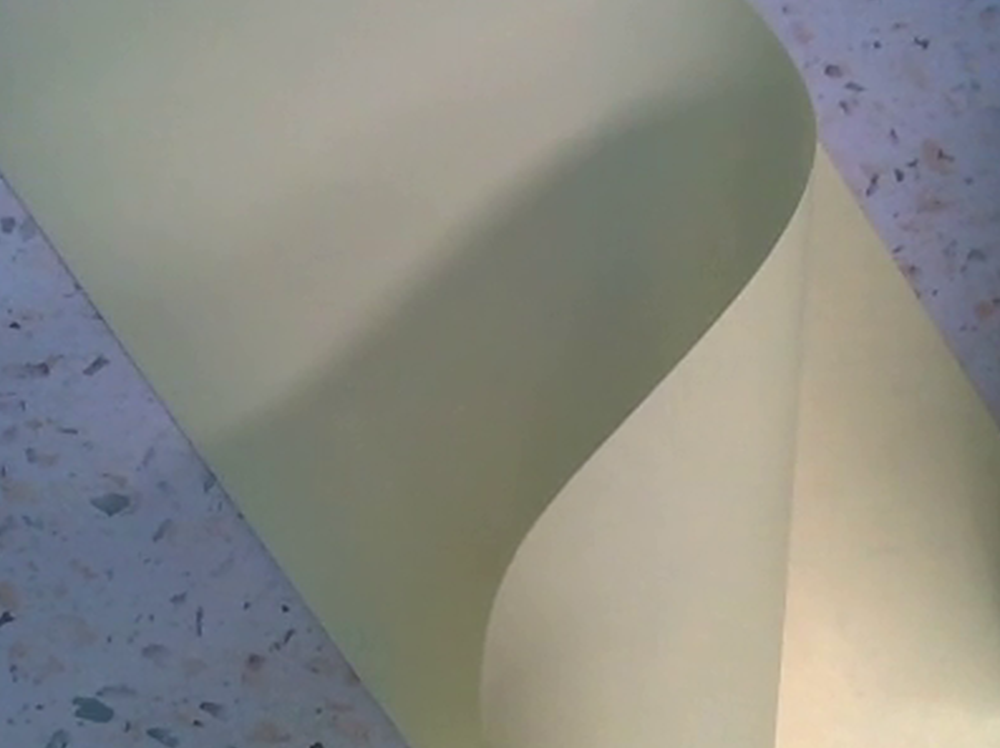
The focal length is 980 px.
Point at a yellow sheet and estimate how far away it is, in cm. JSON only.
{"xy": [421, 185], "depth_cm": 13.1}
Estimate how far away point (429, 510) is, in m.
0.13
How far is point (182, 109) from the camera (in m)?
0.13
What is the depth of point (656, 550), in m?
0.11
